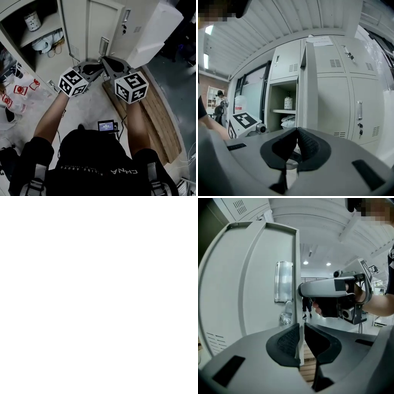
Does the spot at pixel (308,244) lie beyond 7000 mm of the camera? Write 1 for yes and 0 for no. 0
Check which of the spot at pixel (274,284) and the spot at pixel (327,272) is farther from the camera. spot at pixel (327,272)
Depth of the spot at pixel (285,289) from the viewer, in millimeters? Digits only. 135
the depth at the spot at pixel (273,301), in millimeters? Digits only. 133
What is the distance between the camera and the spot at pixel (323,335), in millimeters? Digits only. 61
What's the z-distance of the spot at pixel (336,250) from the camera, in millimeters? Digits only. 2844
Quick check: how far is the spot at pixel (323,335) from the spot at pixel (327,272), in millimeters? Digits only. 7092
